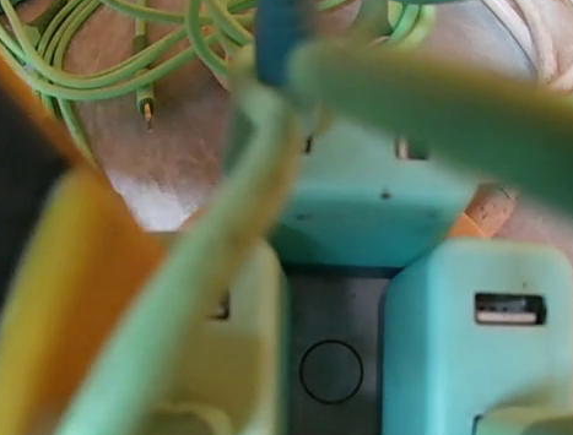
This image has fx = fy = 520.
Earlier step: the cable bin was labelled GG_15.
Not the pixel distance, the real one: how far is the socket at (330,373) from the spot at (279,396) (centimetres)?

About 2.8 cm

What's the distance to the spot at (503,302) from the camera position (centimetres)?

About 7.2 cm

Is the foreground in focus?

No, it's blurry.

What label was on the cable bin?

The cable bin was labelled GG_15.

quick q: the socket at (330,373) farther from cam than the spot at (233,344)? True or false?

True

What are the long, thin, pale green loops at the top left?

They are loops of cable.

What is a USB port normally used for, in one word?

Charging

